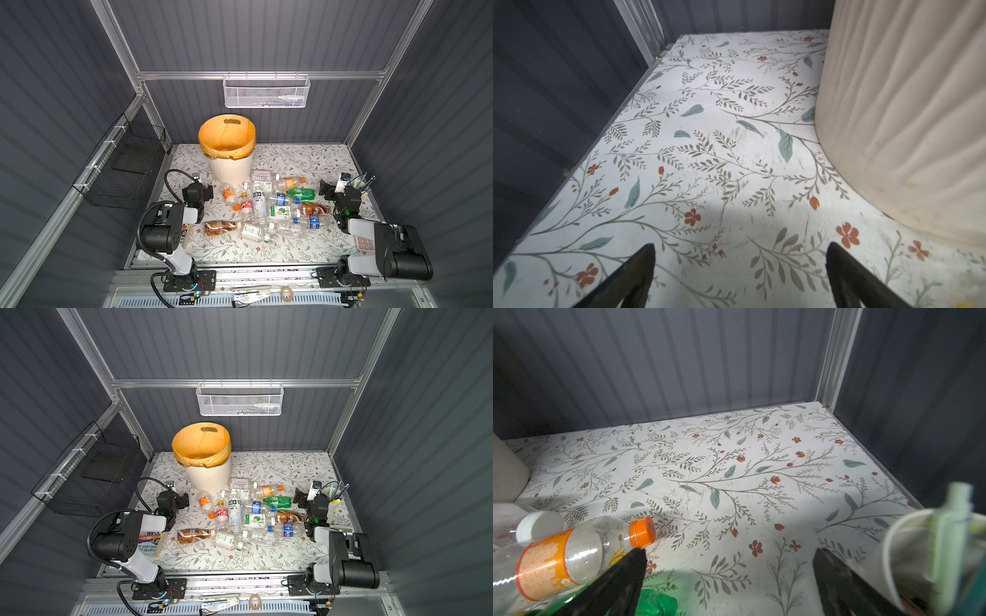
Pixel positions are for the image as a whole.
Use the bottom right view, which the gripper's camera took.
**I'm aiming for the cup at pixel (909, 548): left or right from here?**
It's right for the cup at pixel (909, 548).

**Sideways and up-down adjustment to point the claw at the orange-labelled bottle at pixel (559, 559) in centimetres?**
It needs 18.0 cm left and 7.9 cm down.

**If I want the fingers aimed exactly at the green bottle at pixel (656, 602), how do I shift them without going forward in centimetres?**
7.2 cm left and 9.6 cm down to line up with the green bottle at pixel (656, 602).

**From the fingertips, how far forward (along the gripper axis) is the cup at pixel (909, 548) in centimetres?**
2.3 cm from the fingertips.

**Still short of the orange-labelled bottle at pixel (559, 559) after the jaws advance 2.4 cm straight ahead? Write 1 for yes and 0 for no.**
1

